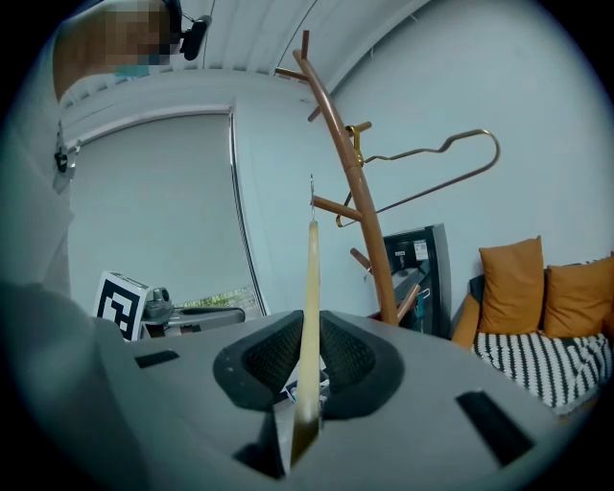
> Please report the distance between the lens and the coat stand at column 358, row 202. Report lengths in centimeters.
23.8 cm.
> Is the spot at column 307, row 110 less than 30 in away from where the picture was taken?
No.
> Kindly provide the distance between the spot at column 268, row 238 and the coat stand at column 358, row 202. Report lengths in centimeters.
76.0 cm.
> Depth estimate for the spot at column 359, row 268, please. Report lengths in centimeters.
127.7 cm.
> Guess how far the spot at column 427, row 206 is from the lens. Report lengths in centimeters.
87.3 cm.
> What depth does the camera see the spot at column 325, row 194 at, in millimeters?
1200 mm.
